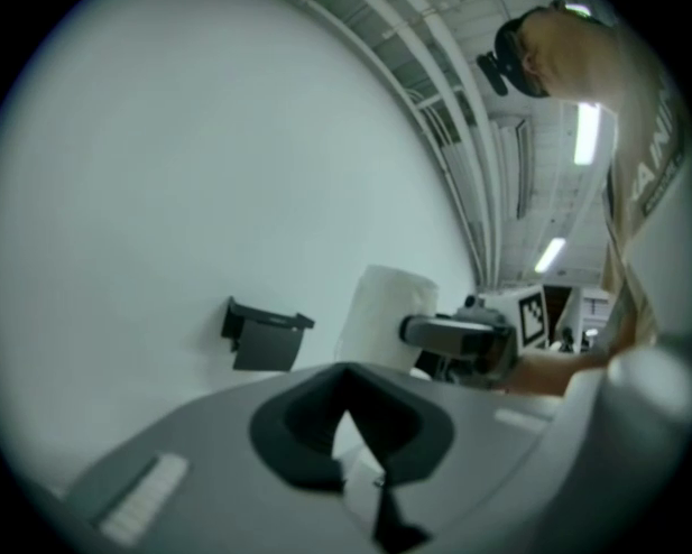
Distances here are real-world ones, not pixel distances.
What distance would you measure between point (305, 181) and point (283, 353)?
1.478ft

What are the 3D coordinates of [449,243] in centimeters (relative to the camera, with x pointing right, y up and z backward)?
(98.2, 31.7, -145.5)

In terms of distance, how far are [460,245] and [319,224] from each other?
203.0cm

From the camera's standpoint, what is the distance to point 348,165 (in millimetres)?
547

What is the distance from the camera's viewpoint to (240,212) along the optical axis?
13.05 inches

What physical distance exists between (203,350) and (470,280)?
335.5 centimetres

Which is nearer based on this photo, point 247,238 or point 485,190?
point 247,238

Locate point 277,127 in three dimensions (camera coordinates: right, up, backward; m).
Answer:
(-0.189, 0.418, -0.360)

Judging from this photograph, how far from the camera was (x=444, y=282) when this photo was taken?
139.0 cm

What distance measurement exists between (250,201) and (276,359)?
356 mm

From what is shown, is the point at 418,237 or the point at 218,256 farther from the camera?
the point at 418,237

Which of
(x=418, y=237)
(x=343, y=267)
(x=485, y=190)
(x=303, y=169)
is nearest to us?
(x=303, y=169)

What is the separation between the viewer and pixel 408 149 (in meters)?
0.886

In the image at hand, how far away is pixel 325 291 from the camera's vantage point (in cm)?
50.8

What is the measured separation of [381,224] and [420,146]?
2.968 ft

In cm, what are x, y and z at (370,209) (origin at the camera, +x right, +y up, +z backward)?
(9.8, 27.0, -64.1)

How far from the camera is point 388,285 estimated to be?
5.55 inches

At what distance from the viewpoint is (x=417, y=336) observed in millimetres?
128

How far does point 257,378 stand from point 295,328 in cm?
19.7

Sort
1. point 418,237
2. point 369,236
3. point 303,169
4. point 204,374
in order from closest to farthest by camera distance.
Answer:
point 204,374
point 303,169
point 369,236
point 418,237

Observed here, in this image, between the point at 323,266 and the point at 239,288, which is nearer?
the point at 239,288

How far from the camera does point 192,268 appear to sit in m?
0.271

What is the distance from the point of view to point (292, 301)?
0.431m
